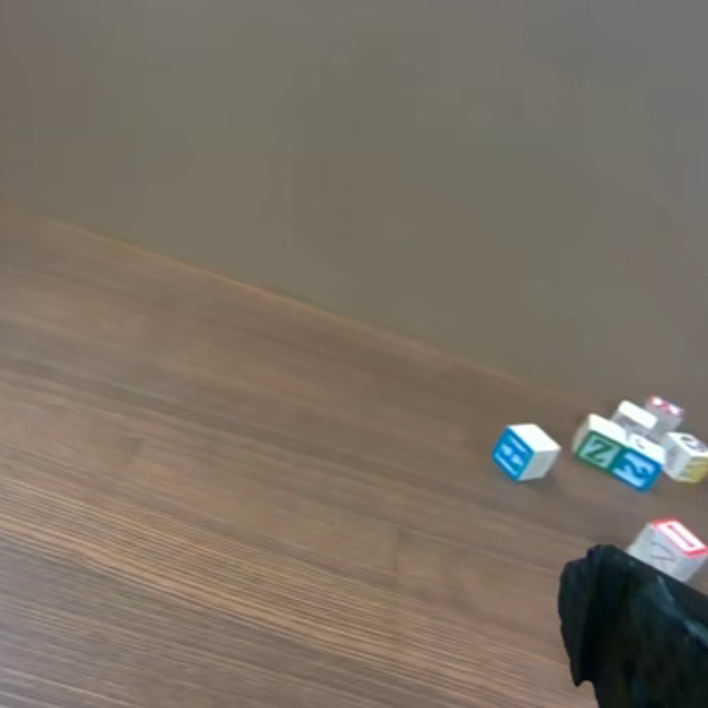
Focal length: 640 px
Question: In the real world, how wide is the blue-marked cube at <528, 451>? Round it. Answer in a sentence.
Answer: The real-world width of the blue-marked cube at <528, 451> is close to 4 cm.

Question: For this image, determine the depth of the blue-marked cube at <528, 451>. Round it. Answer in a sentence.
Answer: By my estimate, the blue-marked cube at <528, 451> is 47 cm from the camera.

Question: Depth to the whitish cube at <667, 547>, please. Round it. Answer in a sentence.
Answer: The z-distance from the camera to the whitish cube at <667, 547> is 41 cm.

